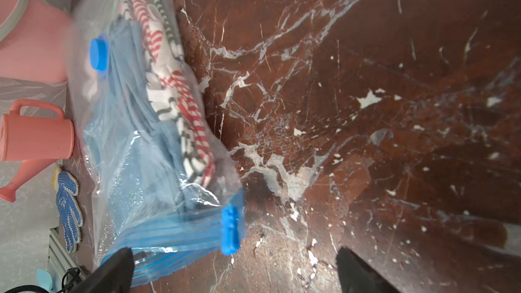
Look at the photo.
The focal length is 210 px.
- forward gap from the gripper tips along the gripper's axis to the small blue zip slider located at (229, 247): 4 cm.
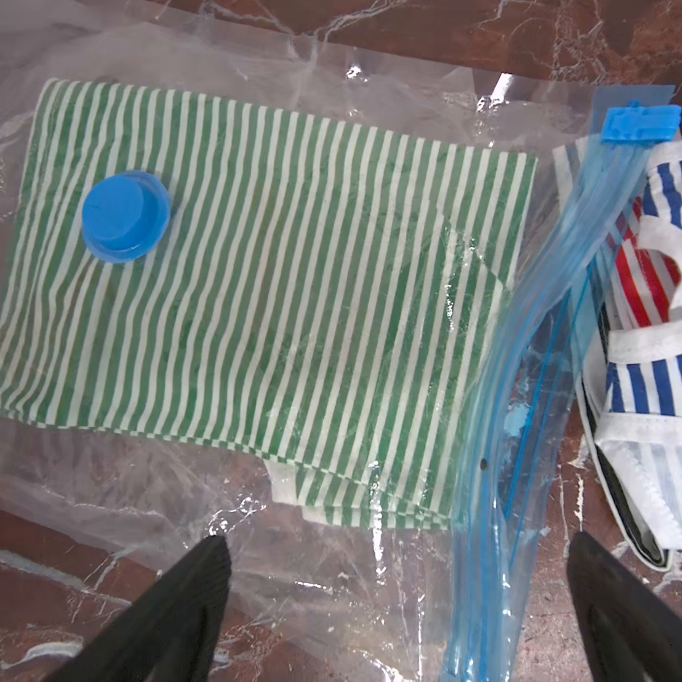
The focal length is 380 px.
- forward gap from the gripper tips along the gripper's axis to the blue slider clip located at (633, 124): 14 cm.
